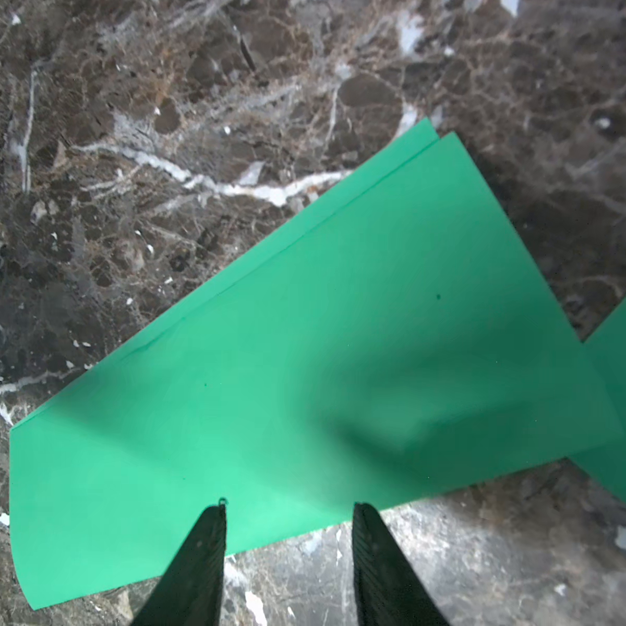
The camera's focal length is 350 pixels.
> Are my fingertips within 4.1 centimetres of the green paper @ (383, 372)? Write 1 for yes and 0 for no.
0
